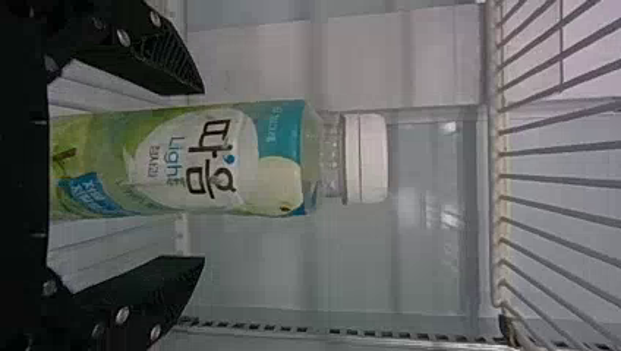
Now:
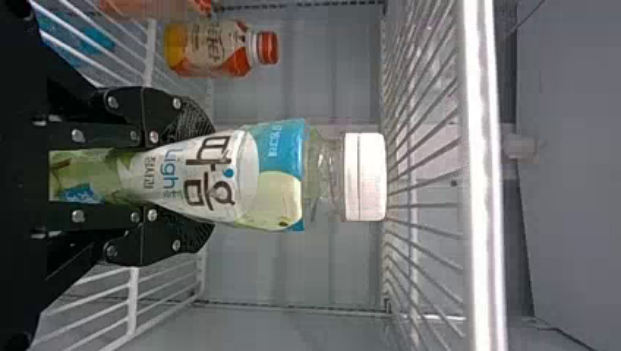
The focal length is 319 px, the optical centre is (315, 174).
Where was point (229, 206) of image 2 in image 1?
moved
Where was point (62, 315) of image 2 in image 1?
out of view
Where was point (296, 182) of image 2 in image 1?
moved
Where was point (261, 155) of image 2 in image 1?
moved
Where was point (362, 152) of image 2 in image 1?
moved
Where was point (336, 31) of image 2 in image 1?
out of view
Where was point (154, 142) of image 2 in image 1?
moved
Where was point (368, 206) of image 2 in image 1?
moved
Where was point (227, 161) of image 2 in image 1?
moved
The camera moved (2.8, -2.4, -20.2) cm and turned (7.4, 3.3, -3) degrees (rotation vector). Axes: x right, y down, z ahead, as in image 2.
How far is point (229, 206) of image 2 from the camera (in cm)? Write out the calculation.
Match in image 1: it moved, so can't triangulate
Depth by eye ~ 13.0 cm
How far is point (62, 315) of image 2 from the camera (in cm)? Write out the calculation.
Match in image 1: out of view, so can't triangulate
Depth by eye ~ 41.0 cm
